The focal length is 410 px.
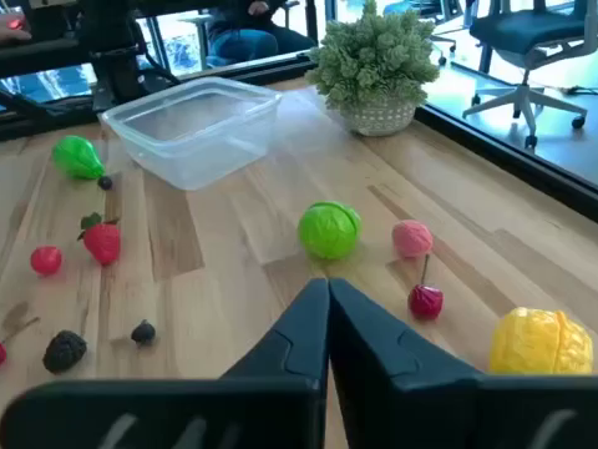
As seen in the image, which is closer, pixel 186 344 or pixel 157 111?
pixel 186 344

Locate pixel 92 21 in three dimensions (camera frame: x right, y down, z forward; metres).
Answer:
(-0.305, -0.300, 0.589)

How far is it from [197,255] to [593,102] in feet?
11.046

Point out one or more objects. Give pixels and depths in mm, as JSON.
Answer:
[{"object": "pink ball", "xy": [411, 237], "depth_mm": 319}, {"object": "cherry", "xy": [426, 301], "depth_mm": 273}, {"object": "green apple", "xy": [329, 231], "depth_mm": 317}, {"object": "yellow lemon", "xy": [541, 342], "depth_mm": 207}, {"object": "strawberry", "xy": [102, 242], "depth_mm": 350}]

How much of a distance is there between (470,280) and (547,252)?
7.3 cm

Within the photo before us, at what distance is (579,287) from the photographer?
0.952 feet

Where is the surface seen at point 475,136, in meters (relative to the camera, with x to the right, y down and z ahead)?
(0.201, -0.100, 0.464)

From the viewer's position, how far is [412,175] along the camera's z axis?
434mm

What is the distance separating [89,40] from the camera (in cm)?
60.5

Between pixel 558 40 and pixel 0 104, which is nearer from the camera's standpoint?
pixel 0 104

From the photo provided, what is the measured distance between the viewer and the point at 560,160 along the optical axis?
2.250 metres

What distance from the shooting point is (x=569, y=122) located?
260.1cm

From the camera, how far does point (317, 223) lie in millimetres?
322

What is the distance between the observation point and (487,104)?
108.41 inches

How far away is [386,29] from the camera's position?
1.442 feet

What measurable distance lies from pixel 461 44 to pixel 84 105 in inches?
145.17

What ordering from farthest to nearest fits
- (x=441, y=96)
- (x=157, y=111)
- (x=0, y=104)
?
(x=441, y=96) > (x=0, y=104) > (x=157, y=111)
